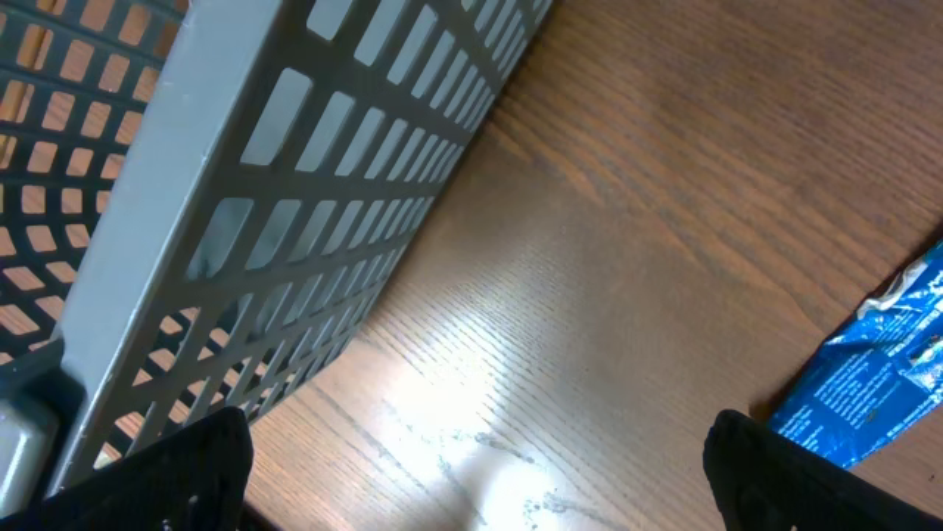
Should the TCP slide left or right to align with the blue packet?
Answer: right
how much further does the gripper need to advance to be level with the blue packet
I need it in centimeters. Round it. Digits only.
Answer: 15
